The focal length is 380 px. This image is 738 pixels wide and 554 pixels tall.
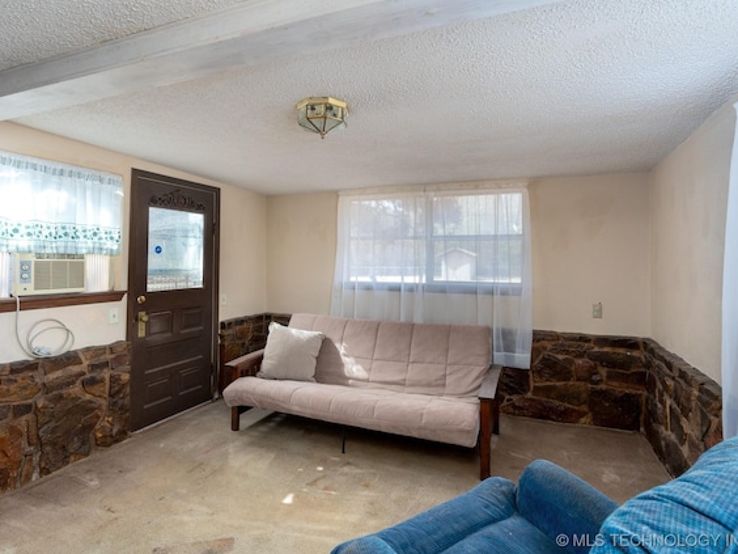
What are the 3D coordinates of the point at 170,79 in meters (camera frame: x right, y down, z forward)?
(-0.76, -0.76, 1.47)

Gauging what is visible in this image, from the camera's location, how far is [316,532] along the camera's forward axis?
1932 millimetres

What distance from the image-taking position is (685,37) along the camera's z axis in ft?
4.37

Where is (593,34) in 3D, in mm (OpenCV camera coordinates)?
(800, -862, 1331)

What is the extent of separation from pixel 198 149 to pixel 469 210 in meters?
2.34

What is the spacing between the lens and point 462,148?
2640mm

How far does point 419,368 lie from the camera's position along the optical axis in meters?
3.16

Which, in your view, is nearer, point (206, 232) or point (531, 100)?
point (531, 100)

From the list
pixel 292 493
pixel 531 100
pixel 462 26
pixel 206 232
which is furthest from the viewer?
pixel 206 232

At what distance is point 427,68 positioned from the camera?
158 cm

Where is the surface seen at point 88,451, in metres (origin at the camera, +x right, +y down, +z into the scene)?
(-1.96, 1.22, 2.70)

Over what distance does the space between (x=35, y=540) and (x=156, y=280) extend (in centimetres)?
185

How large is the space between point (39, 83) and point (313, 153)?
5.10ft

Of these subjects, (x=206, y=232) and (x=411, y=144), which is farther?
(x=206, y=232)

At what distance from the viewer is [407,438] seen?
3.02 m

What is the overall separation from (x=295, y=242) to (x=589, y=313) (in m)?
3.10

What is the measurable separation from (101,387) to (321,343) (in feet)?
5.43

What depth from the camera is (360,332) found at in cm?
345

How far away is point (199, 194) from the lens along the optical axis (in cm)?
360

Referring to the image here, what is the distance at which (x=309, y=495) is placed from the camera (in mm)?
2249

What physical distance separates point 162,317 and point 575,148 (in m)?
3.49

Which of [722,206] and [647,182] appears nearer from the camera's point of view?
[722,206]

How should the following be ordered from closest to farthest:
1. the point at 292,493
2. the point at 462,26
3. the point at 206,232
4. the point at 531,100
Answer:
the point at 462,26
the point at 531,100
the point at 292,493
the point at 206,232
